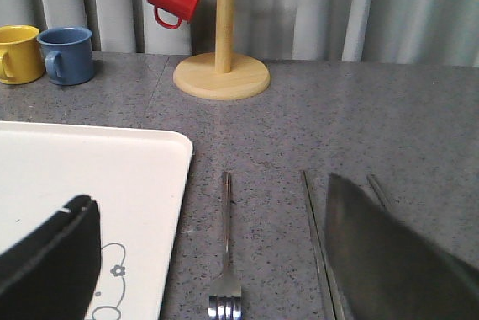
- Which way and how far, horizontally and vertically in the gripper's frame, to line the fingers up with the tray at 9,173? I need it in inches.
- left: 8.3 in, down: 5.6 in
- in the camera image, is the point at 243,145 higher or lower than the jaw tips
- higher
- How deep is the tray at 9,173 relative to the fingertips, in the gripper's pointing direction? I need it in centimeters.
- 28.1 cm
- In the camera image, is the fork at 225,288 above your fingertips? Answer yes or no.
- no
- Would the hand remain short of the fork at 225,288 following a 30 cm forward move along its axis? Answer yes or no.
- no
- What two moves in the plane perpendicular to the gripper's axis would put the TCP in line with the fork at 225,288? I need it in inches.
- right: 0.4 in, down: 6.6 in
